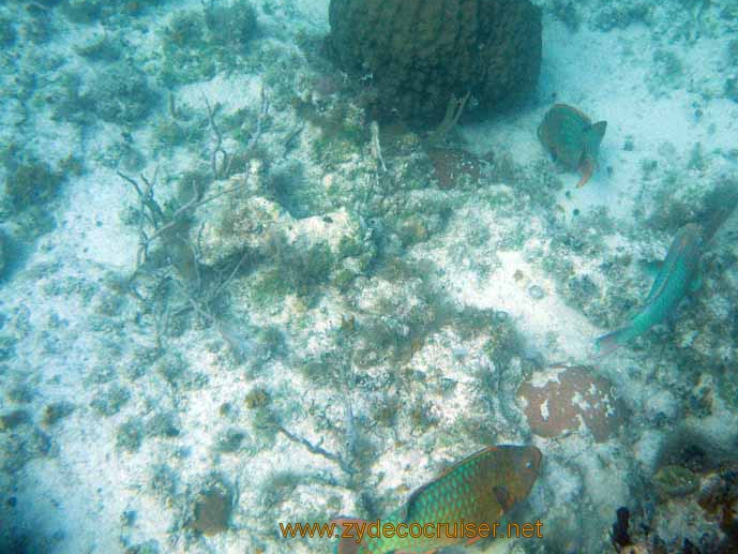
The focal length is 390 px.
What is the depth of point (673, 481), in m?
3.148
